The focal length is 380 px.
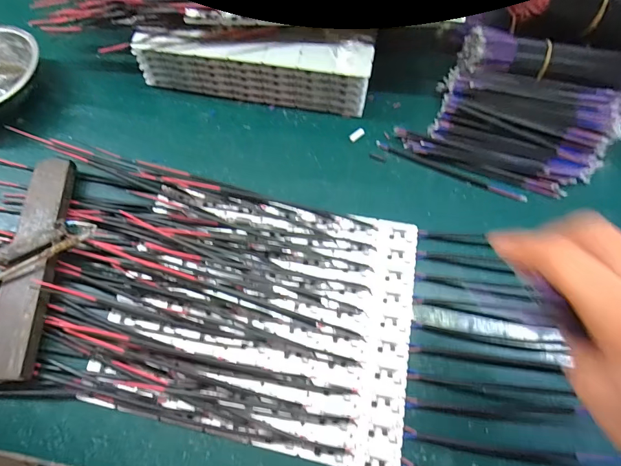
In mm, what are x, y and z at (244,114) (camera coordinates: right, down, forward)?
(-72, -128, 410)

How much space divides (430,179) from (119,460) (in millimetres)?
348

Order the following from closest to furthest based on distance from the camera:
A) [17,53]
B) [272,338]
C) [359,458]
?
[359,458] → [272,338] → [17,53]

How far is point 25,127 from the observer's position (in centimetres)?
38.8

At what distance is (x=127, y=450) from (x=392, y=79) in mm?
645

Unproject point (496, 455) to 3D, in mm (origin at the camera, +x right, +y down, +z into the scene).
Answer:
(127, 154, 275)

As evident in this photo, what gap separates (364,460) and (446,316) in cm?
12.5

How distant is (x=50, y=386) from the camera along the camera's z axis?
0.934 feet

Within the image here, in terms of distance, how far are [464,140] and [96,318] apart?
37.3 cm

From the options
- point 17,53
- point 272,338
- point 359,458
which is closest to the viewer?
point 359,458

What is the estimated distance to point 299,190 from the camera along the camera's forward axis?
1.216 ft

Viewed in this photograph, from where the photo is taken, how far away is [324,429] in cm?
27.8

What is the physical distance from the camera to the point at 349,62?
374 millimetres

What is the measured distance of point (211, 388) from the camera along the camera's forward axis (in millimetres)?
288

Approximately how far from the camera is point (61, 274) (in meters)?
0.320

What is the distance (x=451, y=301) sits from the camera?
0.323 meters

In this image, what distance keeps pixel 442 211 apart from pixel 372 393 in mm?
172

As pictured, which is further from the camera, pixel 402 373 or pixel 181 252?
pixel 181 252

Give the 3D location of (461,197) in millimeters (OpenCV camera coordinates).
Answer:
(139, -33, 368)

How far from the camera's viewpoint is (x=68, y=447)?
0.269 metres

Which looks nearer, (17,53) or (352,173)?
(352,173)

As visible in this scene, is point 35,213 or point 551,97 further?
point 551,97

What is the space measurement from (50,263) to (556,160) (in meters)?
0.465
